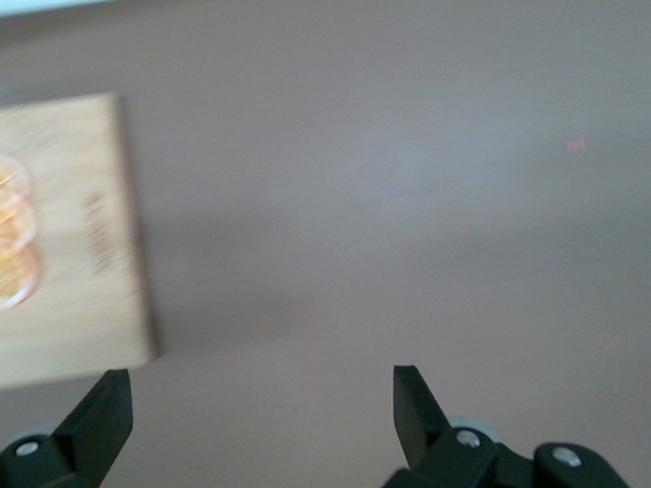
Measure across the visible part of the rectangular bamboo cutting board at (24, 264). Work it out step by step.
Actual span ≈ 24.1 cm
Endpoints: (2, 108), (41, 382)
Span in the image = √((41 − 2)² + (382 − 108)²) = 277 px
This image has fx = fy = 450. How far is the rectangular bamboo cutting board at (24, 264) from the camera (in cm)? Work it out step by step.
Distance = focal length × actual span ÷ span in the image = 450 × 24.1 ÷ 277 = 39.2 cm
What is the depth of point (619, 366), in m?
0.41
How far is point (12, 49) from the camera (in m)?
0.40
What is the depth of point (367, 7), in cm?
40.9
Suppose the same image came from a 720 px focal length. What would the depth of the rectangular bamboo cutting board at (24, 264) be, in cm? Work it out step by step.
Distance = focal length × actual span ÷ span in the image = 720 × 24.1 ÷ 277 = 62.6 cm
